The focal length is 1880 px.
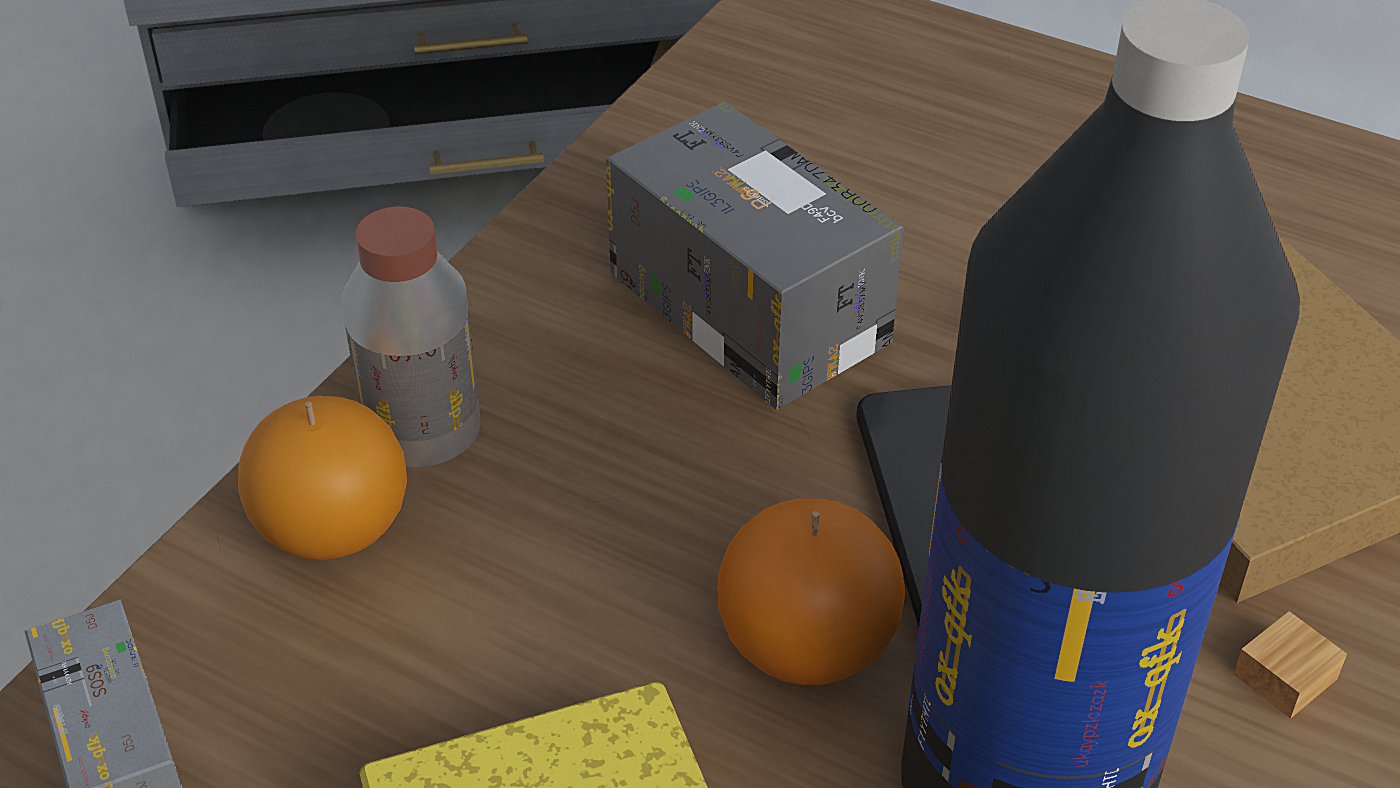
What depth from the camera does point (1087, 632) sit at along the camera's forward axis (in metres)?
0.538

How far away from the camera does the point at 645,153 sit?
0.819 m

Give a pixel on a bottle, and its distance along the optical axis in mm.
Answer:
[411,337], 726 mm

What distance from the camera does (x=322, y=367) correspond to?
2.160 m

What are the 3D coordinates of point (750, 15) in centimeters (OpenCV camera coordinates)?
(2.7, -20.6, 102.0)

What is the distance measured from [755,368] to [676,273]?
56 millimetres

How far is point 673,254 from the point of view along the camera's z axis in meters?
0.809

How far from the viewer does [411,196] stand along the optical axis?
239.0 cm

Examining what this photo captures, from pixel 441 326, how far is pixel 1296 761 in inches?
14.02

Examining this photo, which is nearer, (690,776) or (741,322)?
(690,776)

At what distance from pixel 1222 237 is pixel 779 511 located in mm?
249

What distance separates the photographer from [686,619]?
2.352ft

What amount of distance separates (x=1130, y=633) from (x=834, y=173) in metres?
0.423

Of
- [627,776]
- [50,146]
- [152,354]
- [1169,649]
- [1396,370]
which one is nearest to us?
[1169,649]

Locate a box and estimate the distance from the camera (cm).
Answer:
(753,252), 77.1 cm

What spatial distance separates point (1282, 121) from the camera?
0.951m

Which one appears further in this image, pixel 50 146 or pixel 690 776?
pixel 50 146

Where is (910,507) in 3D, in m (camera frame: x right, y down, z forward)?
(0.084, 0.045, 0.748)

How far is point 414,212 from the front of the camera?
728 mm
